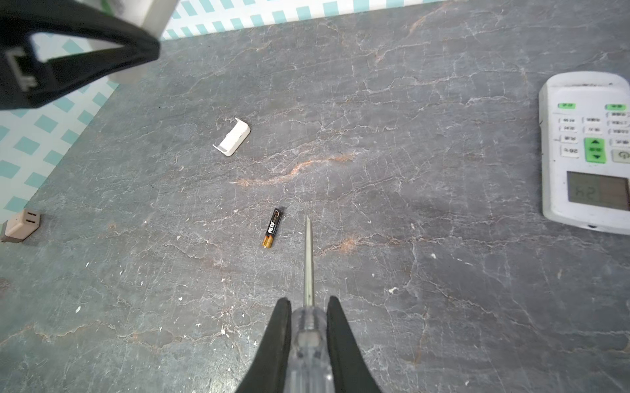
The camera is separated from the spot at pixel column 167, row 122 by 16.8 inches.
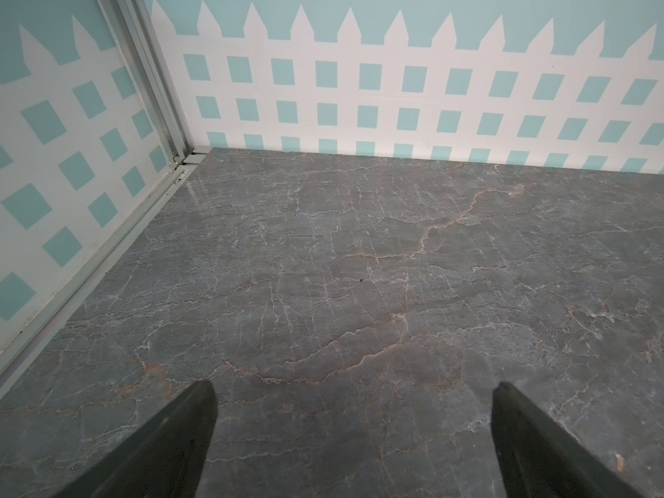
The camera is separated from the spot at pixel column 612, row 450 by 6.3 inches.
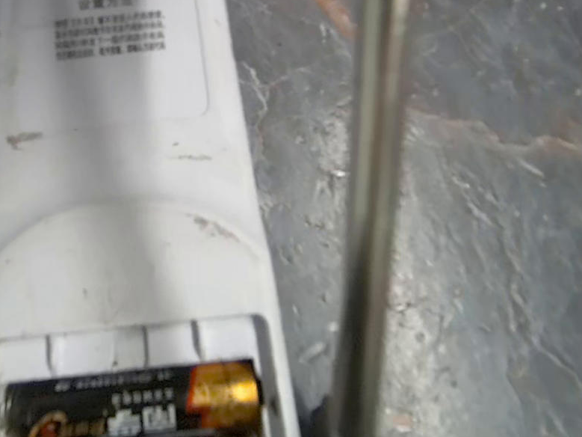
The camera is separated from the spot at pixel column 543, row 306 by 5.1 inches.
